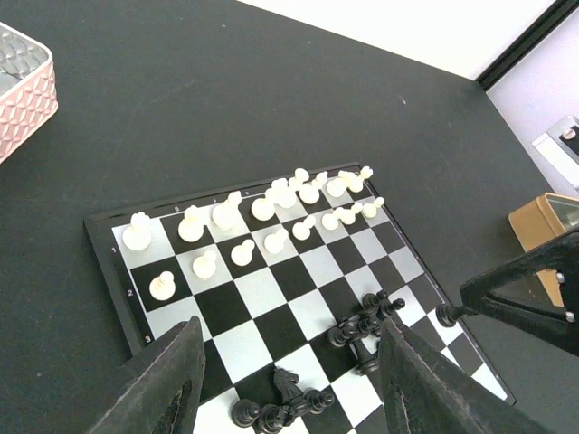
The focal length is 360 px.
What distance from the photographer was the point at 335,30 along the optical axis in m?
0.62

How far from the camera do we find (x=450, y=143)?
1.859 feet

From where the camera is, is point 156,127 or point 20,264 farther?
point 156,127

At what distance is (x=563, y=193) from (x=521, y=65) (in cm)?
29.5

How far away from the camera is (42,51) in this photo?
255 millimetres

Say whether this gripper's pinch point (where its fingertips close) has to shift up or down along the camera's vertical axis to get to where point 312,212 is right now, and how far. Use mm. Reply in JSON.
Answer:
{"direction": "up", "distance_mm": 39}

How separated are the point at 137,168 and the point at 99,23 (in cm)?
19.0

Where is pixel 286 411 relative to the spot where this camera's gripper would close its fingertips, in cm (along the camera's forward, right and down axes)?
(10.6, -0.3, 7.7)

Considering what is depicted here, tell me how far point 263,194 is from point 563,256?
216mm

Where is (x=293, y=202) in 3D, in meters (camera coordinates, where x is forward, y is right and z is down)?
(0.319, 0.002, -0.015)

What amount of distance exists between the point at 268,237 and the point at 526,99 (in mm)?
747

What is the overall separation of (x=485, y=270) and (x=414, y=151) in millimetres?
185

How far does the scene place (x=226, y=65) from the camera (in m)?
0.42

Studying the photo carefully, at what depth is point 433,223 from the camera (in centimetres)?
43.0

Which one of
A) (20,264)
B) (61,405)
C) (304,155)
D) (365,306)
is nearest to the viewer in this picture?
(61,405)

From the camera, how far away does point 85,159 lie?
0.28 meters

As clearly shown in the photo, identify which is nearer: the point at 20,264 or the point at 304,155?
the point at 20,264

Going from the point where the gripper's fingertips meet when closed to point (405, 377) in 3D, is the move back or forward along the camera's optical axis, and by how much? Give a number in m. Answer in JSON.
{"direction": "back", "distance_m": 0.022}

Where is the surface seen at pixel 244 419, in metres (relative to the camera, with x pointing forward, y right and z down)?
(0.206, -0.027, 0.118)

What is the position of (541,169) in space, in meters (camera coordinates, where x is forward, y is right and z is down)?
(0.712, 0.508, -0.100)

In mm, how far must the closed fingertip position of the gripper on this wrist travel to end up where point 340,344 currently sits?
180

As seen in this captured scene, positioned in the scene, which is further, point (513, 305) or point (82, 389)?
point (513, 305)

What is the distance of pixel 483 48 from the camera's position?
2.447 ft

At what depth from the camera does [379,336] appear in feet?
0.93

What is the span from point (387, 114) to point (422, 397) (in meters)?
0.51

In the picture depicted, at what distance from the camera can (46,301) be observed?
214mm

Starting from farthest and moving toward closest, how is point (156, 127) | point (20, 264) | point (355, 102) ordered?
point (355, 102) > point (156, 127) > point (20, 264)
